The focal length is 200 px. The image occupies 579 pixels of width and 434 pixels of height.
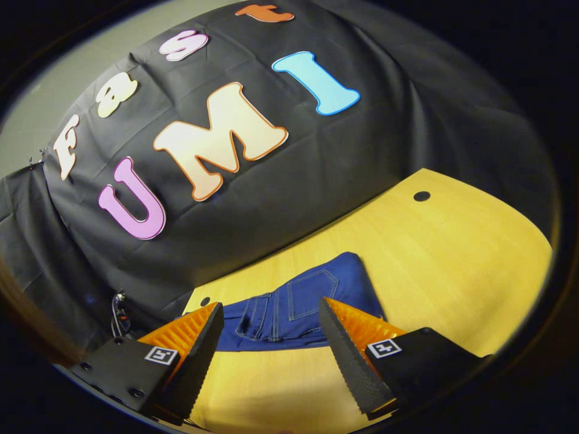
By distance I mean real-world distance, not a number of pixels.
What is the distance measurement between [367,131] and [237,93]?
45.3cm

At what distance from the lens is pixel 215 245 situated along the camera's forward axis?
0.653 m

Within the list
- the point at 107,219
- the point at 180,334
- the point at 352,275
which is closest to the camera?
the point at 180,334

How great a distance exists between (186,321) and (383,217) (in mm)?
589

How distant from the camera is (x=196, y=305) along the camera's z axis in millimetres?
629

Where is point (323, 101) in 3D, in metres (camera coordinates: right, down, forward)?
(0.122, -0.425, 0.527)

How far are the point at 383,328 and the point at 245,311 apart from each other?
411mm

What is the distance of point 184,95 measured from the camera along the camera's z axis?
18.79 inches

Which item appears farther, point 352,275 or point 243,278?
point 243,278

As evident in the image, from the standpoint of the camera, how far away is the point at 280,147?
570 millimetres

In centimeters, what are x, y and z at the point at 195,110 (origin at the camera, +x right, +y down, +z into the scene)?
(-29.9, -40.9, 50.0)

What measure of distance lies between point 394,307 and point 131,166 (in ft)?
2.946

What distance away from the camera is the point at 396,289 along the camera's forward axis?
0.337 metres

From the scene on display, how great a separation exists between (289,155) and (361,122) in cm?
29.2

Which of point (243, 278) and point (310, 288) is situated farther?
point (243, 278)

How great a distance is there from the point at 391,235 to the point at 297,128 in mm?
453

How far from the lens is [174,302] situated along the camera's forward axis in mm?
722

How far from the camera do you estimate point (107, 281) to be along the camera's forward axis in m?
0.637

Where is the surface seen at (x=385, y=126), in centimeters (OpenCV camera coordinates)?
(35.7, -37.2, 57.8)

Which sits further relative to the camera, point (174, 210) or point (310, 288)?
point (174, 210)

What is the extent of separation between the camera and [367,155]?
60.6 cm

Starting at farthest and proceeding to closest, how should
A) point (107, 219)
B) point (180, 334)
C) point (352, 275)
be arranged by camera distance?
point (107, 219), point (352, 275), point (180, 334)

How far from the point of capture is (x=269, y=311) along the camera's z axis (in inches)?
15.35
